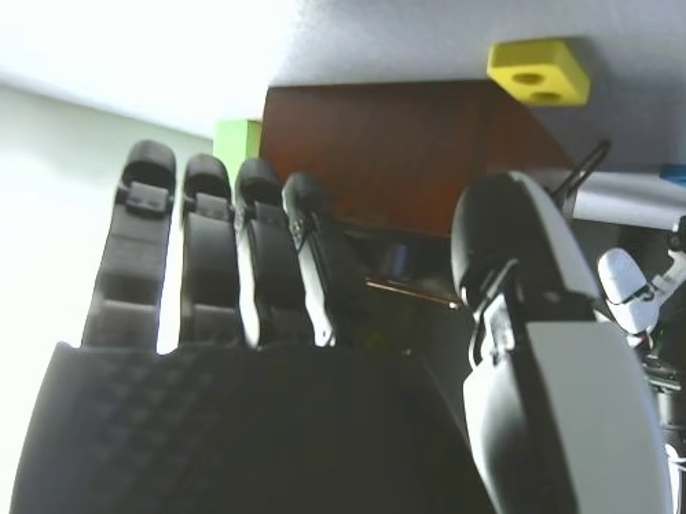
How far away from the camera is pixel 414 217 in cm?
18.5

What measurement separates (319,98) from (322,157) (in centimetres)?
3.0

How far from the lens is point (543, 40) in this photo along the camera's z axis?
0.432 feet

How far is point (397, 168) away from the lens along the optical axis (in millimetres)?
192

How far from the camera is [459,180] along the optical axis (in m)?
0.175

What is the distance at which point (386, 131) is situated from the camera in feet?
0.648

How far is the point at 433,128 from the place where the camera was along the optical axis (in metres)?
0.185

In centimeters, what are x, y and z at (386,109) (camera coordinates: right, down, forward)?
(2.0, -6.5, 19.9)

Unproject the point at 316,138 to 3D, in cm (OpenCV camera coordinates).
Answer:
(-1.3, -5.8, 21.9)

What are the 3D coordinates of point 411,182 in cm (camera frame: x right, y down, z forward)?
(2.9, -3.1, 18.8)

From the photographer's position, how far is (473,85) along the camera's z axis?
6.99 inches

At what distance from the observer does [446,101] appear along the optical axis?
0.183m

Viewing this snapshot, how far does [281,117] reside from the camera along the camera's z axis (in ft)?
0.770
